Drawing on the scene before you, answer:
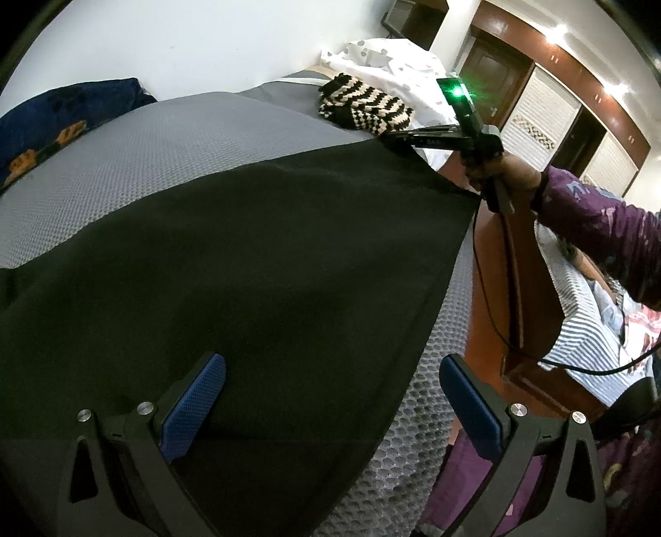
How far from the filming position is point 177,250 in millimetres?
130

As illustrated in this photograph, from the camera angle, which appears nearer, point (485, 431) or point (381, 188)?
point (485, 431)

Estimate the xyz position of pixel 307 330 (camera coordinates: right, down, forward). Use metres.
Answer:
(-0.012, 0.025, 0.127)

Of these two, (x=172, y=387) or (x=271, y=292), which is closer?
(x=172, y=387)

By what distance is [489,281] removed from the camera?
1209 millimetres

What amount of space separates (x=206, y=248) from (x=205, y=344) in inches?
2.40

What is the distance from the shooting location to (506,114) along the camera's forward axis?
7.333 ft

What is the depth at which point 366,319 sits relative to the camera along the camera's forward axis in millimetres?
141

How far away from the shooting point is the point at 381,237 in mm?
194

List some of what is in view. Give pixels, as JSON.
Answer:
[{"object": "grey mesh mattress", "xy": [165, 136]}, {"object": "black cable", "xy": [488, 306]}]

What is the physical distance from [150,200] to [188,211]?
0.126ft

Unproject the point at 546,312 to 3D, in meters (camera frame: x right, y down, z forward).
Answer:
(0.846, 0.123, 0.727)

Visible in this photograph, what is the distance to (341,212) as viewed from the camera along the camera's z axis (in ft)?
0.65

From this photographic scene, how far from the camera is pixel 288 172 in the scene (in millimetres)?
211

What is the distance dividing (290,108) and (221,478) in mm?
705

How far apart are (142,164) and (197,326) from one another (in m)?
0.20

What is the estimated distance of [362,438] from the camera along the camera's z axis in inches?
3.89

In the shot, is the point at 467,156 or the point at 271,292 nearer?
the point at 271,292
